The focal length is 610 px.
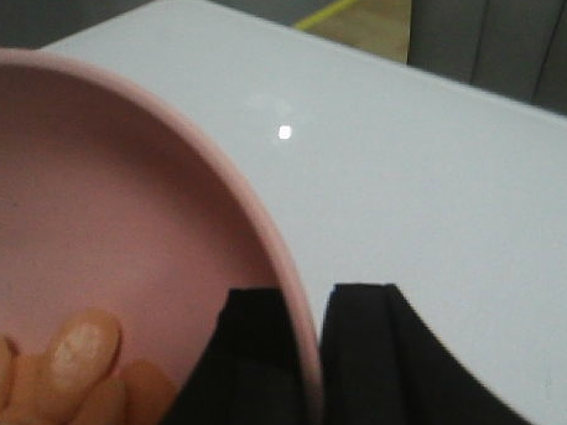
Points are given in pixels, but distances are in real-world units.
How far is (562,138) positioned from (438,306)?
26.3cm

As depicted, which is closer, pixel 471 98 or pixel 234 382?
pixel 234 382

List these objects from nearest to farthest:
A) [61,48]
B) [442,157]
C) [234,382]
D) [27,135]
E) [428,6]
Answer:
[234,382]
[27,135]
[442,157]
[61,48]
[428,6]

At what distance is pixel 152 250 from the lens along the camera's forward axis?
0.153 metres

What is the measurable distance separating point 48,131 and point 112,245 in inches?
1.33

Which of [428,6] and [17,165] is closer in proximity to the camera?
[17,165]

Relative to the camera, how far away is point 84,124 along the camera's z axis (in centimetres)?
13.2

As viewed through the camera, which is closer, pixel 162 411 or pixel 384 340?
pixel 384 340

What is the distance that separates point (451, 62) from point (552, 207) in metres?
0.612

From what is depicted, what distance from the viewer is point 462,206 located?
508 millimetres

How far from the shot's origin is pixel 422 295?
17.08 inches

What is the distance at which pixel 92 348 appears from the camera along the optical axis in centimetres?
15.7

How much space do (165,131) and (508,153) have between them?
1.671ft

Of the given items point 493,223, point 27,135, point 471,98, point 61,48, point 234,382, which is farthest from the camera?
point 61,48

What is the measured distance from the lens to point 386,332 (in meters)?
0.100

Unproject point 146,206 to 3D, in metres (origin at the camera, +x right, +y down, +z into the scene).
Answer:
(-0.033, -0.002, 0.148)

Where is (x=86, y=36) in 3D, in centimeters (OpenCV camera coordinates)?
(-24.2, -21.6, 74.4)

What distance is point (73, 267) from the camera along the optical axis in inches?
6.29

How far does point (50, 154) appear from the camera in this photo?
0.144 m

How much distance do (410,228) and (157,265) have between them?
0.358 meters

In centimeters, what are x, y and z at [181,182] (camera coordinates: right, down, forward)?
(-2.3, -0.7, 13.7)

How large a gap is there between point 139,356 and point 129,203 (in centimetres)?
4.0

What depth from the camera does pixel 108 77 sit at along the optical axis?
11.0cm
